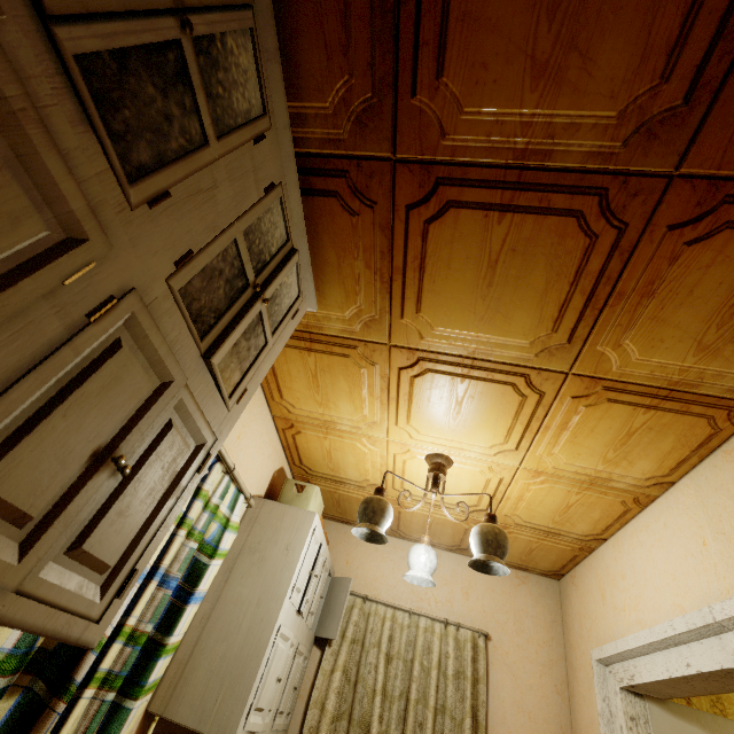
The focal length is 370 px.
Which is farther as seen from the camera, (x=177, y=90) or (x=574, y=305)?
(x=574, y=305)

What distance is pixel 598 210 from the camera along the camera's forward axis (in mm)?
1184

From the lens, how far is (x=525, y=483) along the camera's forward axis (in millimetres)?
2369

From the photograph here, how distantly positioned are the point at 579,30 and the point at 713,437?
1778 millimetres

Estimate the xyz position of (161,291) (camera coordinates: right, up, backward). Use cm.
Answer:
(-44, 16, -79)

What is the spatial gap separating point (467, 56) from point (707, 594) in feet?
7.74

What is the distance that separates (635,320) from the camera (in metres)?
1.41

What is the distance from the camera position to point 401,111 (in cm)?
114

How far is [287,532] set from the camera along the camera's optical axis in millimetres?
2352

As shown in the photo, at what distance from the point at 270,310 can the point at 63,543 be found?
825mm

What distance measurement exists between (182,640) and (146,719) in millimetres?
327

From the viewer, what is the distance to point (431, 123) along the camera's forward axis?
3.73ft

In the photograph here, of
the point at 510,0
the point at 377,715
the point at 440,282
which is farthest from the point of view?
the point at 377,715

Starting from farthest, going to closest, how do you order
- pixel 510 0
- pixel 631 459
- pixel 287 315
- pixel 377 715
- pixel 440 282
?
pixel 377 715
pixel 631 459
pixel 440 282
pixel 287 315
pixel 510 0

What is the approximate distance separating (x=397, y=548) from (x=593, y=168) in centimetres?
339

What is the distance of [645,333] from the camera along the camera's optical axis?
4.71 ft

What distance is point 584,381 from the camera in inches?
66.0

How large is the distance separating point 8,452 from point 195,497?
138 cm

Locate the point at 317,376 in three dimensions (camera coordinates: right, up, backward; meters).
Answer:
(-0.29, -0.06, -2.16)

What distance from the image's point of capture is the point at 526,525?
2.75m

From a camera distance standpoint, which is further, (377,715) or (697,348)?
(377,715)

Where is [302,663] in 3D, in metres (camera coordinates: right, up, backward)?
(-0.48, -2.20, -2.72)

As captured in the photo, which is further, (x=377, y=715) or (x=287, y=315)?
(x=377, y=715)
